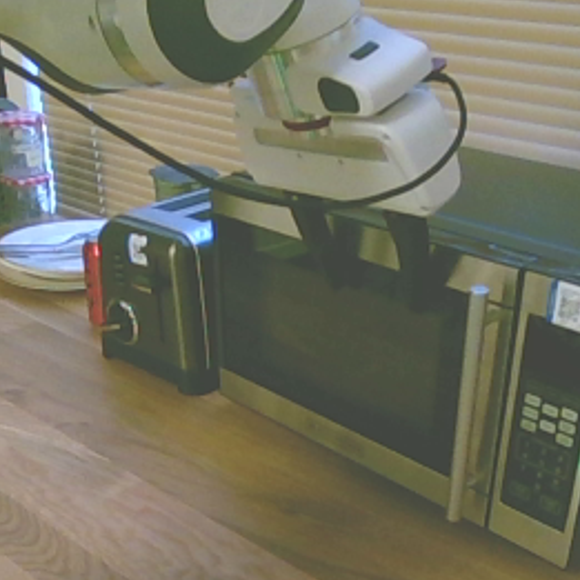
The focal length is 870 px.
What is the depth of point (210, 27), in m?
0.481
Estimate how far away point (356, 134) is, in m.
0.599
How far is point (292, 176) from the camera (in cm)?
68.4
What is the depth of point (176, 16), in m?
0.474
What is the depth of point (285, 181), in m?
0.696
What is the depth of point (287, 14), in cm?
51.0
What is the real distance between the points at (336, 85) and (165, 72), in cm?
11.3
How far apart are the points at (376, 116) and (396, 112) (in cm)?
1.3
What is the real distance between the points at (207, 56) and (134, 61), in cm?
5.0
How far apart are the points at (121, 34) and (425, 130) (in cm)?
19.7
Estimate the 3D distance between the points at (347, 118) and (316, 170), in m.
0.082
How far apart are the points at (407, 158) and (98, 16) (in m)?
0.206
